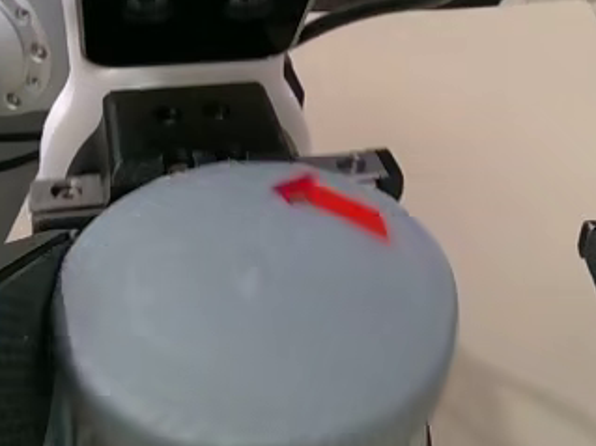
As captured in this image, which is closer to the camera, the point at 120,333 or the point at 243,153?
the point at 120,333

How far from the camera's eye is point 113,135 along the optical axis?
145 mm

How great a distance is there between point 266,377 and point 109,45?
0.08 m

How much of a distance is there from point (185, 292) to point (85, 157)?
85mm

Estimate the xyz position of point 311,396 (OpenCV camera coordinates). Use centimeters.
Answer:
(0.1, 1.7, 7.5)

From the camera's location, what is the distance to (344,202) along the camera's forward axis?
0.320ft

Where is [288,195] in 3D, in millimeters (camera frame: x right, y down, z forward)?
(-1, -4, 98)

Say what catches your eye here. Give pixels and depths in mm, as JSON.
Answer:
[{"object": "lid", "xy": [255, 280], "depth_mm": 85}]

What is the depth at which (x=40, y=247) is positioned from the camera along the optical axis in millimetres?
81

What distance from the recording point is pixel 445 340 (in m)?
0.08

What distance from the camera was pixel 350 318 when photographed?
0.269ft

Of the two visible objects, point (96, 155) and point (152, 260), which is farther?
point (96, 155)

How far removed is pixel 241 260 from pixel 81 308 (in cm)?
2.0

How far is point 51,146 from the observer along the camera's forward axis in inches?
6.33

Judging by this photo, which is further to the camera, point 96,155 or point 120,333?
point 96,155

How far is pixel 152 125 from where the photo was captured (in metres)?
0.15

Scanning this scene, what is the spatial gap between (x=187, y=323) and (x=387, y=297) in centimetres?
2.3

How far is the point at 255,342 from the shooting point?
0.259ft
